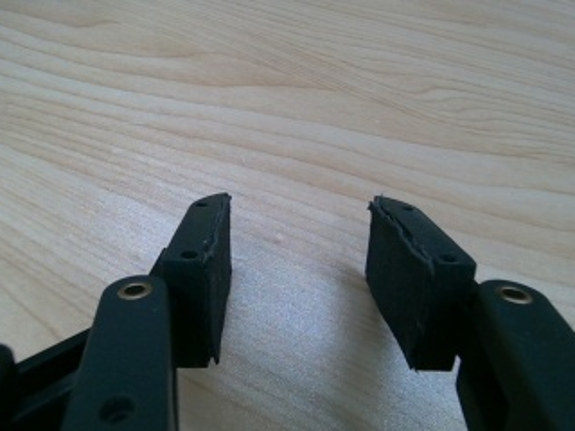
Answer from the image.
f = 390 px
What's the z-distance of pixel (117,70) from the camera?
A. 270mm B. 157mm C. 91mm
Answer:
B
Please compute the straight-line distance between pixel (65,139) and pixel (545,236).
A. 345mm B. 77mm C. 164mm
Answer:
C
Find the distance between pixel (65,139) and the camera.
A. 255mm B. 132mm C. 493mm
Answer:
B
